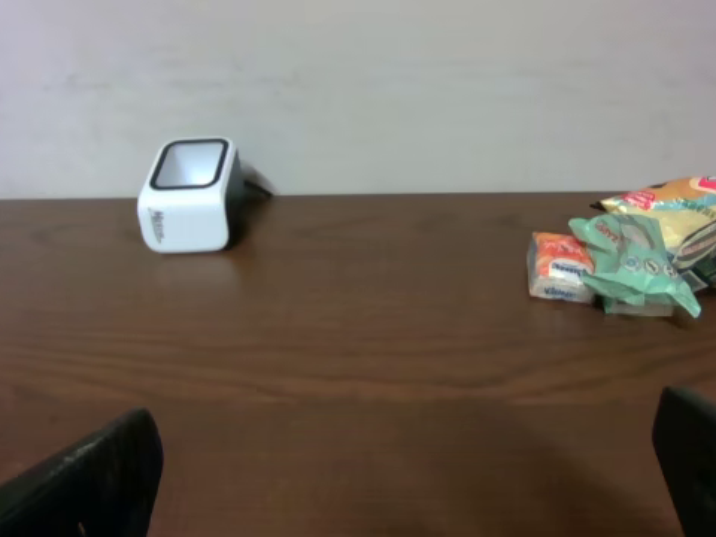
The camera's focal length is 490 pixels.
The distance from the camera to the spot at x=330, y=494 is 0.269 m.
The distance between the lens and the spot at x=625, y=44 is 0.494 m.
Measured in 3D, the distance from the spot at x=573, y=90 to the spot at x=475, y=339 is 0.335 m.
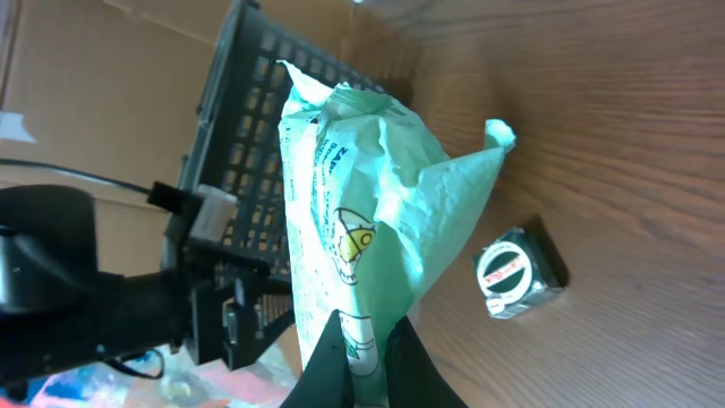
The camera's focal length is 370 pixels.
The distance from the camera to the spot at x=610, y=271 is 0.280 m.
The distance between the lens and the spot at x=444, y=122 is 0.498 m.
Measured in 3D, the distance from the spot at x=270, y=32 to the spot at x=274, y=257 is 0.298 m.
